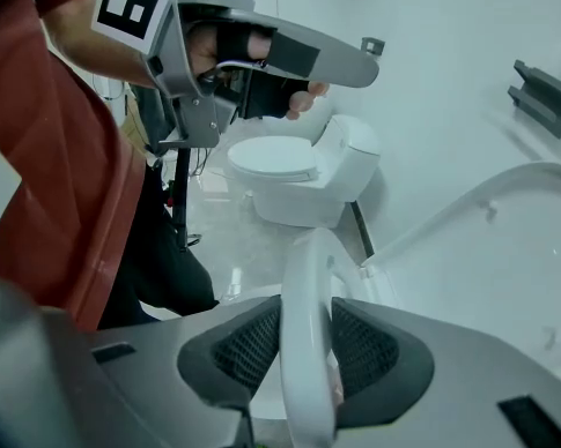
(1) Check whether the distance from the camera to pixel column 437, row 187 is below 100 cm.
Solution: Yes.
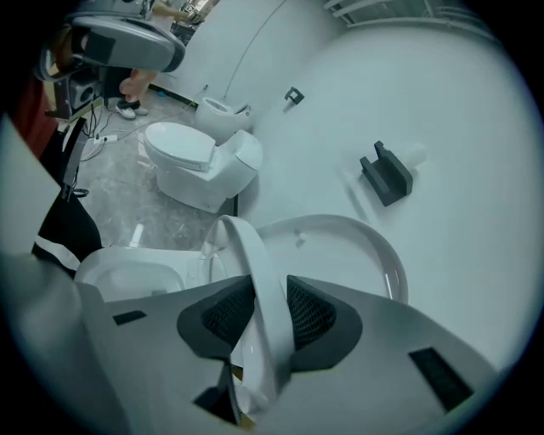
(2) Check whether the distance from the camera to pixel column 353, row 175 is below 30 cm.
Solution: No.
